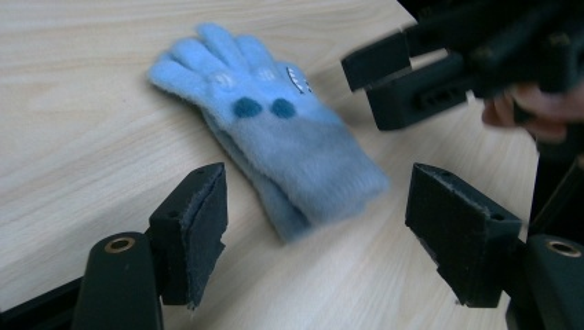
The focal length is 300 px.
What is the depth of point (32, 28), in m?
0.14
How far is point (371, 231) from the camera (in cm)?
17.1
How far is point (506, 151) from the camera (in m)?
0.32
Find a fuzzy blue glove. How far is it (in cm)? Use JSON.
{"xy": [287, 140], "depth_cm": 14.2}
